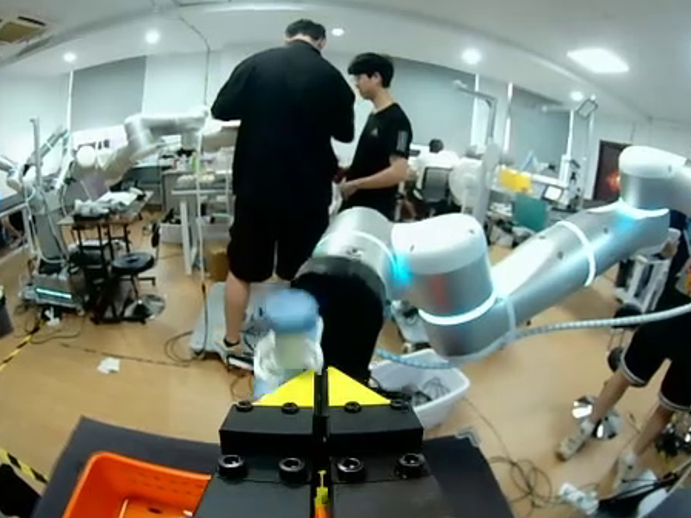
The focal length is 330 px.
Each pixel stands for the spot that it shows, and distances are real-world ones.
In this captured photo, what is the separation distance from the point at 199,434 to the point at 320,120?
4.644ft

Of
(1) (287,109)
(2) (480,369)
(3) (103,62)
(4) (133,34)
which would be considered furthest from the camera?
(3) (103,62)

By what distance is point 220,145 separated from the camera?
140.1 centimetres

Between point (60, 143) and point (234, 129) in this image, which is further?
point (60, 143)

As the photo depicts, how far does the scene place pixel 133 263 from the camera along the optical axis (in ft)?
5.925

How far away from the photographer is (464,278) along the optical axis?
0.328 metres

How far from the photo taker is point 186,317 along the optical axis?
1998 mm

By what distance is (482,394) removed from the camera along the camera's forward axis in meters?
1.587

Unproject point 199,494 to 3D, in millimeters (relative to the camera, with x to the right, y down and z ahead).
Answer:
(-171, 294, 295)

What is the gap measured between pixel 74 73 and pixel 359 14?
495.4cm

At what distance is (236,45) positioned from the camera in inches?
148.25

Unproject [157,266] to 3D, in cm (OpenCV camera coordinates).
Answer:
(-168.7, 8.1, 260.5)

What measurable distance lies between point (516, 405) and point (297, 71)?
6.292ft

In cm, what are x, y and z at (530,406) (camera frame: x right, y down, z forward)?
(104.0, 82.0, 147.5)

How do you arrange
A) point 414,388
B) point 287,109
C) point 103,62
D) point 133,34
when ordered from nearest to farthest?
point 287,109 < point 414,388 < point 133,34 < point 103,62

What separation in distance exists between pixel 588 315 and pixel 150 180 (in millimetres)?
5481

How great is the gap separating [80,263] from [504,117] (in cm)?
621.0

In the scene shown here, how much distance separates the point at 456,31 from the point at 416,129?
2050mm

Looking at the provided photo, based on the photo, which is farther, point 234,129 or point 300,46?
point 234,129

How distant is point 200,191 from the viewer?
2.204 m

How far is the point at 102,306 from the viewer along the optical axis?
179.5cm

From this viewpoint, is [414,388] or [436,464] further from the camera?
[414,388]

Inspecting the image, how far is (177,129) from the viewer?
3.895 ft
